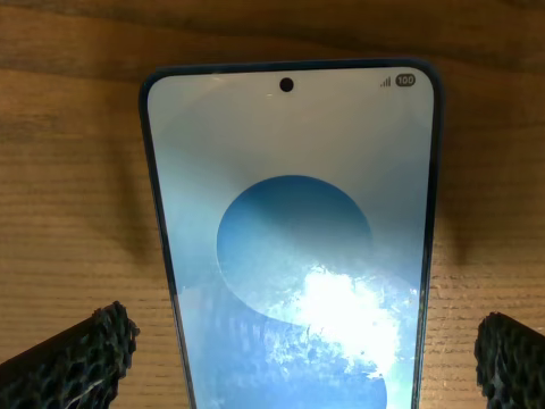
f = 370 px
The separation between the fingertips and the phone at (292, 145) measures 4.9cm.
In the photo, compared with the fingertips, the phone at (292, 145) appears higher.
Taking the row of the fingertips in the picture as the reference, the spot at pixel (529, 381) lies below it.
